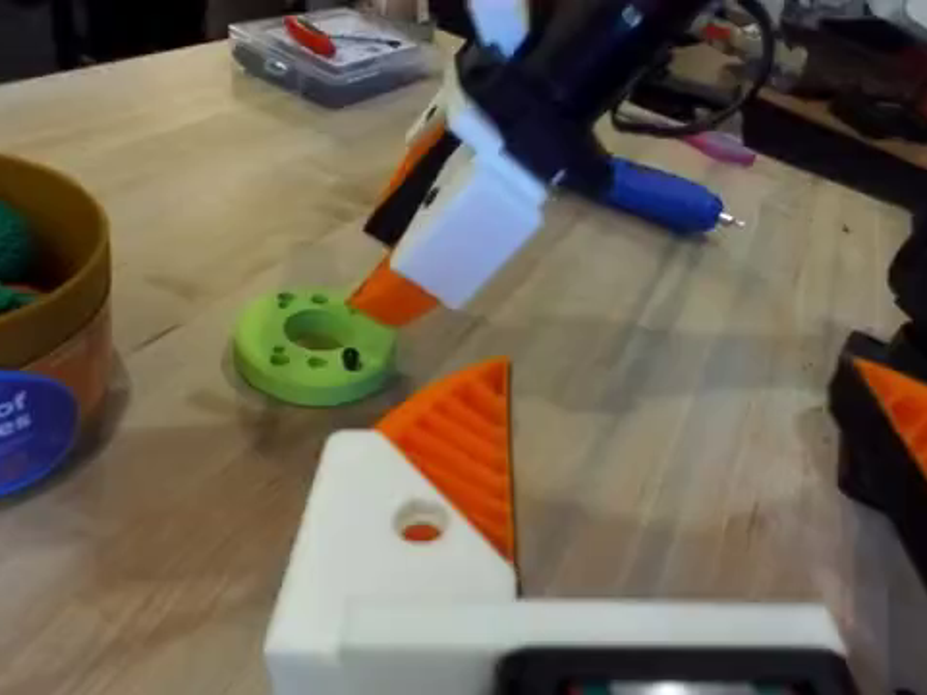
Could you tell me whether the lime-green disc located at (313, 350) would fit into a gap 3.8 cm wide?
no
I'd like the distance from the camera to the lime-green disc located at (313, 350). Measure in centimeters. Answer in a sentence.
The estimated depth of the lime-green disc located at (313, 350) from the camera is 38.2 cm.
